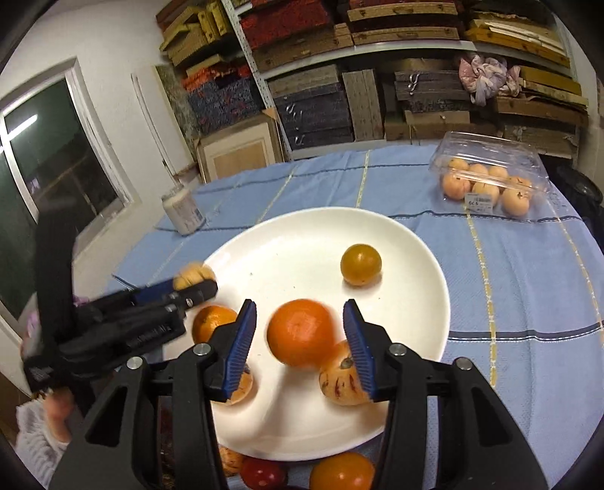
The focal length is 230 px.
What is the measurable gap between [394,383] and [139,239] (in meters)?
1.491

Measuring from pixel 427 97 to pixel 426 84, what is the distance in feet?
0.229

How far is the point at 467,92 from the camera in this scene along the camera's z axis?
0.676m

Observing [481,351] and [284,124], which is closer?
[481,351]

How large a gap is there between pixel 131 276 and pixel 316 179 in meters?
0.414

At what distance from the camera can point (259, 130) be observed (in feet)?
3.791

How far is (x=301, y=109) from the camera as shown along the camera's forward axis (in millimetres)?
1105

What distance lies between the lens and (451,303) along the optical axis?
0.545 ft

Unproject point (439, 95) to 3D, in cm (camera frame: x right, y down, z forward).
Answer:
(66.8, -72.4, 76.8)

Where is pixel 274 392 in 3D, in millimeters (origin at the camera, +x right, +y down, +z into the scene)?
(-18, 111, 153)

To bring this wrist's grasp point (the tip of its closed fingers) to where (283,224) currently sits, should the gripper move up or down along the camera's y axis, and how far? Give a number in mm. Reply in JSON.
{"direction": "up", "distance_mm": 65}

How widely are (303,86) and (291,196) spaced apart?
97.6 centimetres

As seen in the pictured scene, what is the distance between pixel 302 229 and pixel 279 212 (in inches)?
4.21

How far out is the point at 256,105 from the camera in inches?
46.97

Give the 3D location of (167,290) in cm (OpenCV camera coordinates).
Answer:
(-12.9, 4.2, 19.9)

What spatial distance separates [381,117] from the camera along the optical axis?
1008mm

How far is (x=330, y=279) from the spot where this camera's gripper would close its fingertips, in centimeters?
10.3

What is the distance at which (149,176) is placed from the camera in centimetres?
118.2

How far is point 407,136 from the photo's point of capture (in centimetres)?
97.8

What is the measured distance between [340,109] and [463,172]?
1.027 meters

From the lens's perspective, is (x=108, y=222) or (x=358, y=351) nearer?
(x=358, y=351)

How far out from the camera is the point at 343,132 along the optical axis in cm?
112.6

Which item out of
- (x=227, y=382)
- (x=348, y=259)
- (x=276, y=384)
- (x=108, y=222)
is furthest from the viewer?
(x=108, y=222)

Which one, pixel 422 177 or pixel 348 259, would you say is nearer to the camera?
pixel 348 259

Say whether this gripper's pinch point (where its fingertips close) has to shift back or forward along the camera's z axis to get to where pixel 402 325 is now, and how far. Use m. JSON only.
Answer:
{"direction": "forward", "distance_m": 0.033}

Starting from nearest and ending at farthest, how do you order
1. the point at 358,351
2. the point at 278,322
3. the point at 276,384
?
1. the point at 358,351
2. the point at 278,322
3. the point at 276,384

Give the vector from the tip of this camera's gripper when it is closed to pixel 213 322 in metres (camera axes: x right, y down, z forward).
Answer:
(-0.071, 0.024, 0.045)
